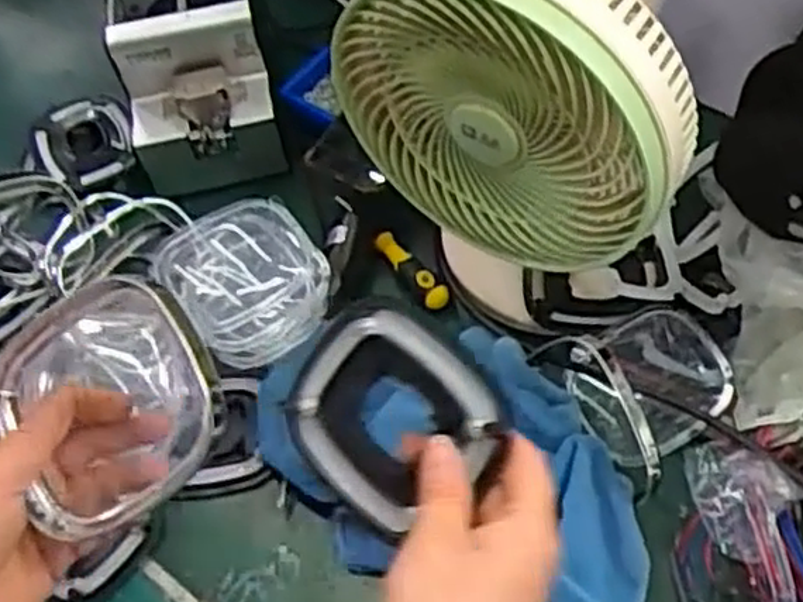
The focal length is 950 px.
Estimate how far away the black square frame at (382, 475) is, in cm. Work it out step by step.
Edge pixels: (320, 335), (481, 498)
True size: about 11.0 cm
Size in the image = sqrt((481 - 320)^2 + (498 - 335)^2) = 229 px
Distance = focal length * true size / size in the image = 950 * 11.0 / 229 = 45.6 cm
